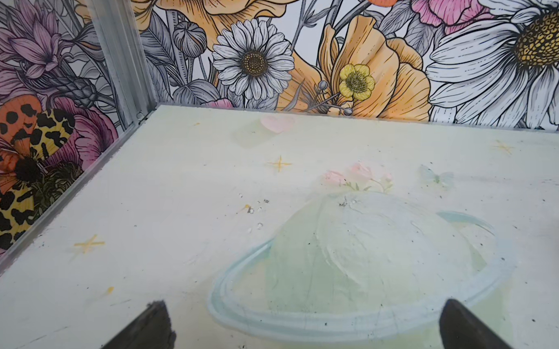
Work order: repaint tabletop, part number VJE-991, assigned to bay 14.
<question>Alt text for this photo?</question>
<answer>A white tabletop painted with a pale ringed planet and small stars, in front of a colourful floral backdrop.</answer>
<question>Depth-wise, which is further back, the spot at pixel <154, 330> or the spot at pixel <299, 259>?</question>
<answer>The spot at pixel <299, 259>.</answer>
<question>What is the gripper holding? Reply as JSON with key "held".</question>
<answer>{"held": null}</answer>
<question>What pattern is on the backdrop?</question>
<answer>Large illustrated flowers and leaves</answer>
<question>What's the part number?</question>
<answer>VJE-991</answer>
